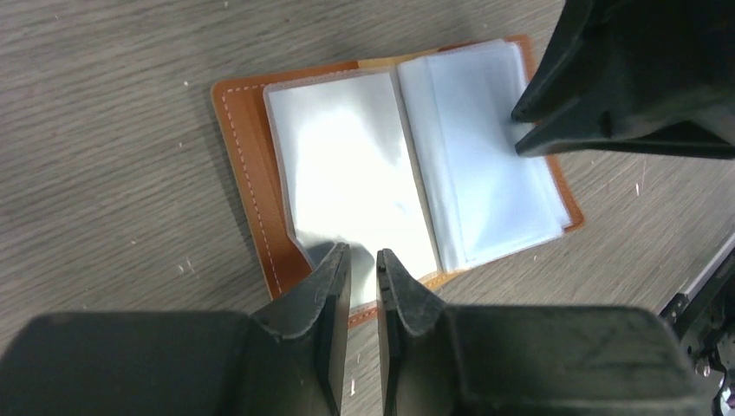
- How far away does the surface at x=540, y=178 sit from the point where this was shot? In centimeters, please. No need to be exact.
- roughly 19 centimeters
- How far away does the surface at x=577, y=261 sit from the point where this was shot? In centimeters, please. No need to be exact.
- roughly 23 centimeters
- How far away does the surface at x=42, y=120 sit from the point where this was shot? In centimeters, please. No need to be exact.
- roughly 11 centimeters
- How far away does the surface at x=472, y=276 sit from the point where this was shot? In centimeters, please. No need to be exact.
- roughly 19 centimeters
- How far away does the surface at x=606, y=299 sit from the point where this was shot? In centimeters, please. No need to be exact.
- roughly 24 centimeters
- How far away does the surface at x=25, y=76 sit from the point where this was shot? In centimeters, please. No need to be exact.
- roughly 11 centimeters
